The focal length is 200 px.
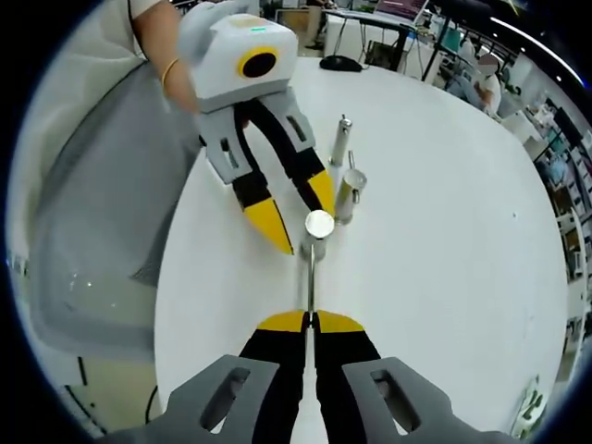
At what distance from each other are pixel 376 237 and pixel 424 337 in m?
0.12

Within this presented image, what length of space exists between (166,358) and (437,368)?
0.957 feet

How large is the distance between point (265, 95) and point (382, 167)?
0.17 meters

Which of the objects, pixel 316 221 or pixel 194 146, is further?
pixel 194 146

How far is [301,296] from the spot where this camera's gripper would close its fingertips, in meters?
0.04

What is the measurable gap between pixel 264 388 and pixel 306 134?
0.527 ft

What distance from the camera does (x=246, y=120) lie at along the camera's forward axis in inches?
6.14

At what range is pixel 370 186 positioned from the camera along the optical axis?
223mm

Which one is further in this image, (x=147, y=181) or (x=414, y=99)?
(x=414, y=99)

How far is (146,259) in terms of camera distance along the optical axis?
0.23m

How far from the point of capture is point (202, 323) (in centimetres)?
15.1

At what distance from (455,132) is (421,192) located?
0.26 m

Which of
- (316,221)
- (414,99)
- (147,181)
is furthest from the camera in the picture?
(414,99)

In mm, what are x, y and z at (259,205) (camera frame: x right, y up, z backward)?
(-32, 13, -132)

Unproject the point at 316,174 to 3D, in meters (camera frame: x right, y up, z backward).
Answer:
(0.008, 0.040, -0.150)

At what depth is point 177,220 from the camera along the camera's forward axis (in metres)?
0.19

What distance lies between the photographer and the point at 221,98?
10.5 centimetres

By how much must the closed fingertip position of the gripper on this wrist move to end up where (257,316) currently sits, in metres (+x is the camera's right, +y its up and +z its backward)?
(-0.048, -0.021, -0.034)

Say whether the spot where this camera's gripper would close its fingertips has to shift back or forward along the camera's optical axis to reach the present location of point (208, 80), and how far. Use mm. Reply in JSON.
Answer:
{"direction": "back", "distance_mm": 41}

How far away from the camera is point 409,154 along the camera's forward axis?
10.01 inches

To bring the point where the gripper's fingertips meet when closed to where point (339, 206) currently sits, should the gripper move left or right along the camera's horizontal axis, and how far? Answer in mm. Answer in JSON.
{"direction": "right", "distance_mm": 26}

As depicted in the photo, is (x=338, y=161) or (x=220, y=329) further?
(x=338, y=161)

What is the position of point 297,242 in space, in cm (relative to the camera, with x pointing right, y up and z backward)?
(-0.9, -1.7, -19.0)

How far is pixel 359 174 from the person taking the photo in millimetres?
148

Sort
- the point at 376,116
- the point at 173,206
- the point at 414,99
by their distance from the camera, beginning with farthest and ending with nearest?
1. the point at 414,99
2. the point at 376,116
3. the point at 173,206

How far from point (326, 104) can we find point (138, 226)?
0.35m

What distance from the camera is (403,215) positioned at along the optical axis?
8.26 inches
